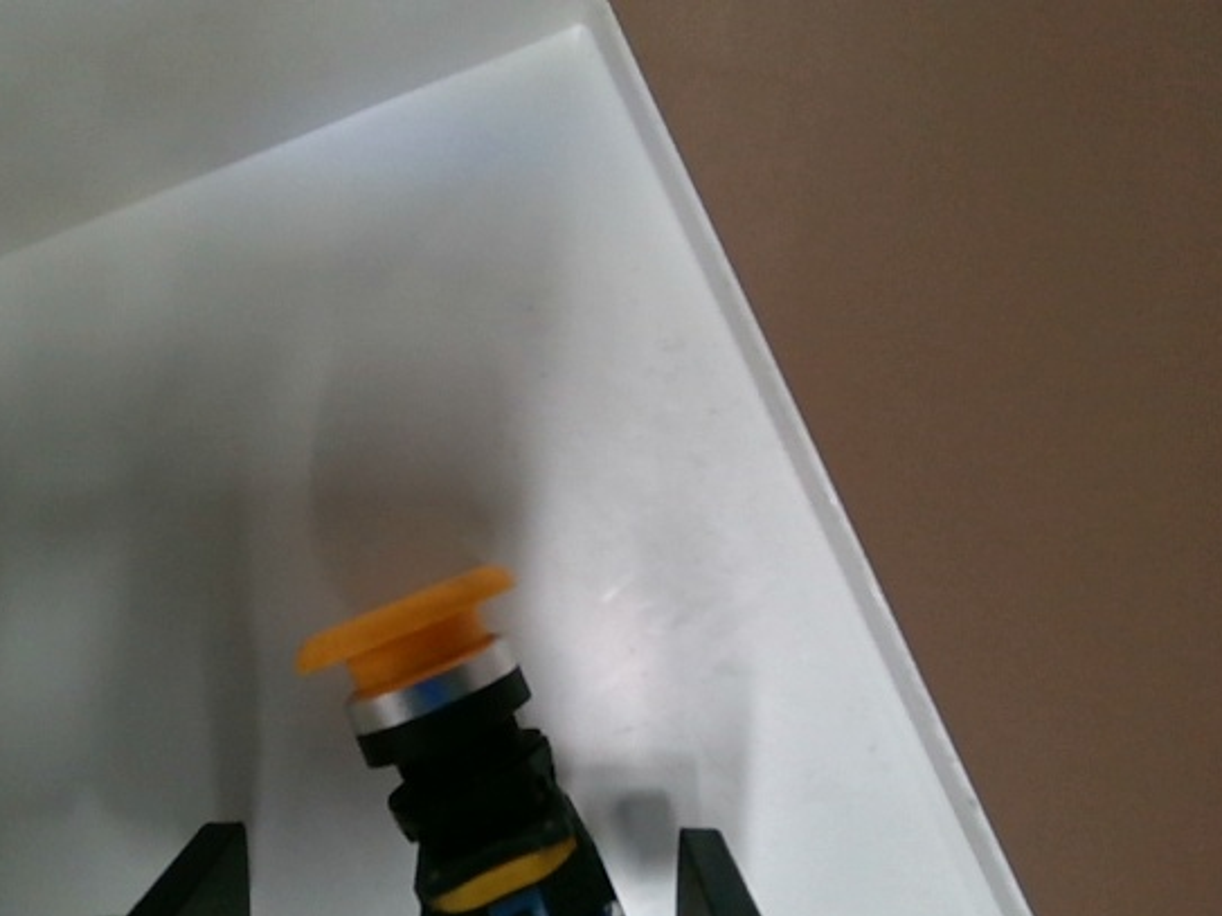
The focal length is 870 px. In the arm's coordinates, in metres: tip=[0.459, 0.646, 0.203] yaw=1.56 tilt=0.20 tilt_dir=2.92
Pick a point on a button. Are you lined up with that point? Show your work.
Button: pixel (466, 836)
Where the gripper would land: (470, 860)
Error right in the picture ≈ 0.000 m
Error up in the picture ≈ 0.013 m
Picture right, in the arm's axes = (cos(yaw), sin(yaw)) = (cos(1.56), sin(1.56)) = (0.011, 1.000)
Picture up, in the arm's axes = (-sin(yaw), cos(yaw)) = (-1.000, 0.011)
Move = error right · picture right + error up · picture up = 0.000 · (0.011, 1.000) + 0.013 · (-1.000, 0.011) = (-0.013, 0.000) m
New position = tip + move = (0.459, 0.646) + (-0.013, 0.000) = (0.446, 0.646) m
Length of the move = √((-0.013)² + 0.000²) = 0.013 m
Lined up (within 0.02 m)? 0.013 < 0.02, so yes
